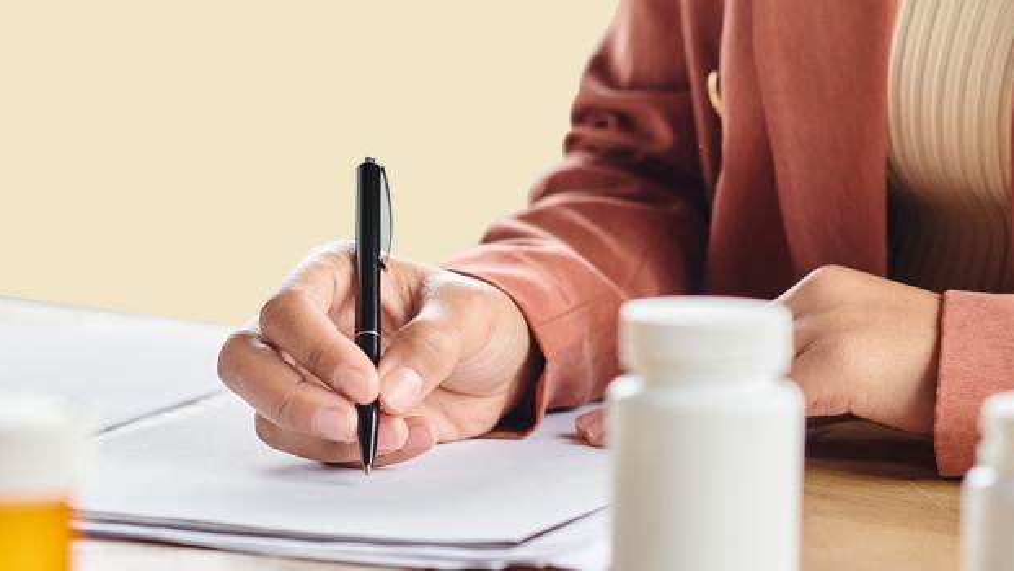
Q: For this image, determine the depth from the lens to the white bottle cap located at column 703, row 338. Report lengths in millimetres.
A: 751 mm, roughly.
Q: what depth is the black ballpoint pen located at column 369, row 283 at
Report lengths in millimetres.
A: Estimated at 1052 mm.
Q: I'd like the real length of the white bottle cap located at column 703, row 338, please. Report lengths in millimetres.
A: It measures roughly 47 mm.
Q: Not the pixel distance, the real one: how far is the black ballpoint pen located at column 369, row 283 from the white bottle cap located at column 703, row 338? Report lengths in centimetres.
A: My estimate is 31.8 cm.
